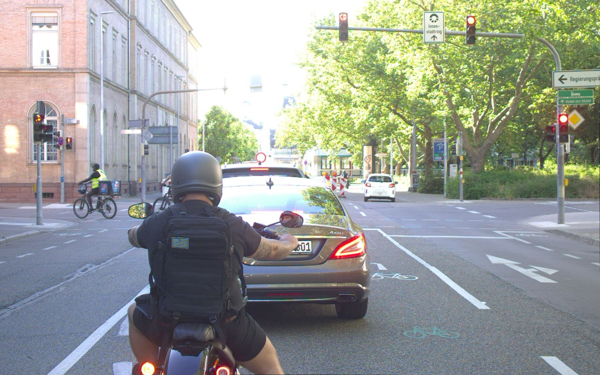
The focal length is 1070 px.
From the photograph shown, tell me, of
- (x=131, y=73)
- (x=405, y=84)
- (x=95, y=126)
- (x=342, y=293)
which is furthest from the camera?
(x=405, y=84)

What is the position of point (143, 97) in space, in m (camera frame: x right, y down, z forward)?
(-8.76, -4.87, 60.72)

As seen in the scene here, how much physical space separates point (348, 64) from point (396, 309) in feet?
211

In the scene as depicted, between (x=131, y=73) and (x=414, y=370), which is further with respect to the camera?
(x=131, y=73)

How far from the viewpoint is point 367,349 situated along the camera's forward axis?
9040 millimetres

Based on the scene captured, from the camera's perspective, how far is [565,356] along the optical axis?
897 cm

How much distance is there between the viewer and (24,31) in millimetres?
48310

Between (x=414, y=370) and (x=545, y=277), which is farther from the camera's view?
(x=545, y=277)

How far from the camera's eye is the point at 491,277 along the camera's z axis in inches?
611

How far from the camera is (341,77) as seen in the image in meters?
76.5

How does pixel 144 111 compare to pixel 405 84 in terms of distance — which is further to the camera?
pixel 405 84

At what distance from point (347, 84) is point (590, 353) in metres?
68.5

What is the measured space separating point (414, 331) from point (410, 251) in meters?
9.88

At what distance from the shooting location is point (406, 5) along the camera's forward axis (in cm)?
5295

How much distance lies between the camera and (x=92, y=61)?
4824 centimetres

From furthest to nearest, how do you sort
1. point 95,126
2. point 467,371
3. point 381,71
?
point 381,71 → point 95,126 → point 467,371

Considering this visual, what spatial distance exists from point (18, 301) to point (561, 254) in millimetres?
10987

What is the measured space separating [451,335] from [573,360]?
4.66 ft

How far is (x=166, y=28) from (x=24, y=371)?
6430 centimetres

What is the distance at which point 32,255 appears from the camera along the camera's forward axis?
19802mm

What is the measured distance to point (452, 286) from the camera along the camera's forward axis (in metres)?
14.1

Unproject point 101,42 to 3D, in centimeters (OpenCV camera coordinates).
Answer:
(-929, -665, 5057)

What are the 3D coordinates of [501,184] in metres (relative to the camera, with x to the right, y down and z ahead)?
(10.34, 0.06, 54.35)
